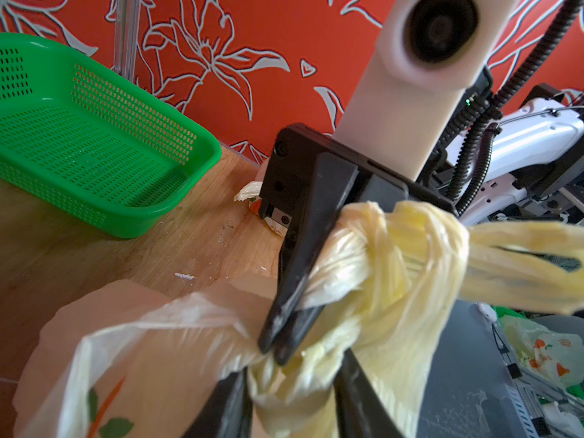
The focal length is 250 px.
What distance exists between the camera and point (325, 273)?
8.3cm

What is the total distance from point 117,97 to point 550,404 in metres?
1.178

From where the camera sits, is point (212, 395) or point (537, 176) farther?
point (537, 176)

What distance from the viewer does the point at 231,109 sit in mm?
689

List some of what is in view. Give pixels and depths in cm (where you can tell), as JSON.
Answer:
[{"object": "knot", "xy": [393, 258]}, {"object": "green basket", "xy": [71, 144], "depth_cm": 42.9}]

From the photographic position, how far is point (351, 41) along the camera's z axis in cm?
55.2

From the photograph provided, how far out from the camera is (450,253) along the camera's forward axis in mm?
81

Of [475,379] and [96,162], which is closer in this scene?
[96,162]

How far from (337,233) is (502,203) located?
0.415 metres

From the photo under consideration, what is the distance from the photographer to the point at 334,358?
8.1 centimetres

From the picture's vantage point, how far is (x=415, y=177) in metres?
0.128

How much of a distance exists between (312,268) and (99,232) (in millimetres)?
403

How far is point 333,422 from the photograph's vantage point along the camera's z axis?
0.258ft

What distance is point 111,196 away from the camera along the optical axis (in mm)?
401

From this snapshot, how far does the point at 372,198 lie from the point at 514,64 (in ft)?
2.255

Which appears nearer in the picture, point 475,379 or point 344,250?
point 344,250

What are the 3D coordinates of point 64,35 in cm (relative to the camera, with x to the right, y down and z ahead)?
(-46.7, -35.2, 49.3)

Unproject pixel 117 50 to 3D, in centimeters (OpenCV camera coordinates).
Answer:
(-45.4, -41.1, 62.7)
